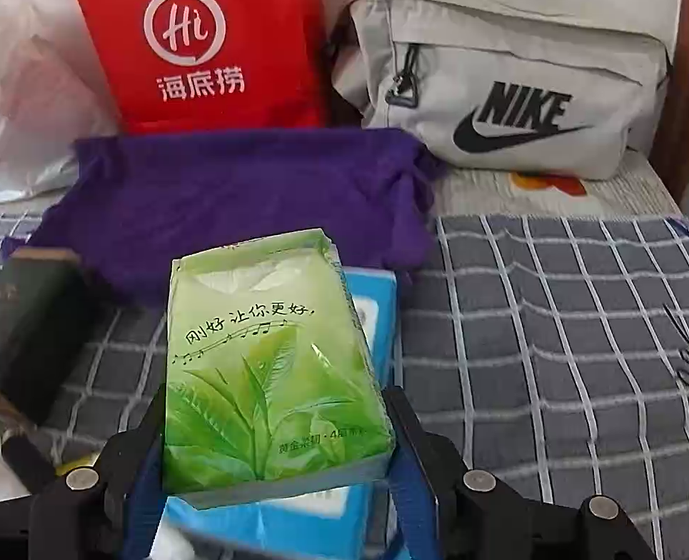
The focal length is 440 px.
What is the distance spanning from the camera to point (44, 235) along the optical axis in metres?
0.334

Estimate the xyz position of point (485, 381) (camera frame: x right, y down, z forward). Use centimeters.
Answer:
(8.9, 6.2, 26.0)

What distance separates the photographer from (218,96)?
40.3 centimetres

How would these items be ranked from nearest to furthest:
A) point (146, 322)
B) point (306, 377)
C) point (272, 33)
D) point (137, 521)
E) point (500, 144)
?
1. point (137, 521)
2. point (306, 377)
3. point (146, 322)
4. point (272, 33)
5. point (500, 144)

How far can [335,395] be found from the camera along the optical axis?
3.83 inches

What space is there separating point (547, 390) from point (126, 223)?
37.8 cm

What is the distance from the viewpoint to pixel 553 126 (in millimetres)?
368

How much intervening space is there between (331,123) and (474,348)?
0.963 ft

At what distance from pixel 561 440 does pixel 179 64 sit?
0.446 metres

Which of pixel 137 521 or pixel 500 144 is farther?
pixel 500 144

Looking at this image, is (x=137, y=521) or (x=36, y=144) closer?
(x=137, y=521)

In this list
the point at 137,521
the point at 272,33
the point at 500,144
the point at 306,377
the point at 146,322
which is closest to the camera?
the point at 137,521

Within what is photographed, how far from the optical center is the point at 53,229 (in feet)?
1.133

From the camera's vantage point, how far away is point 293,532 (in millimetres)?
156

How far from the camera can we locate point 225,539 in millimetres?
155

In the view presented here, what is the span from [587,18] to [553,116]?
11.3cm

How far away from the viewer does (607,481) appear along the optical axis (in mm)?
205

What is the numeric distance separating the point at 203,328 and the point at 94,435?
0.203 meters

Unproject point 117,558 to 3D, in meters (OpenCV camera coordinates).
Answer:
(-0.036, 0.047, 0.055)

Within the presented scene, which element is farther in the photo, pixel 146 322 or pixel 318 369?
pixel 146 322

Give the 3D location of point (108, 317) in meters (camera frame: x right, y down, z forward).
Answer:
(-0.182, 0.029, 0.305)

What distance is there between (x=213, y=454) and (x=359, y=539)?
0.106 meters

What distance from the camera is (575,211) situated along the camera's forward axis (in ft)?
1.220
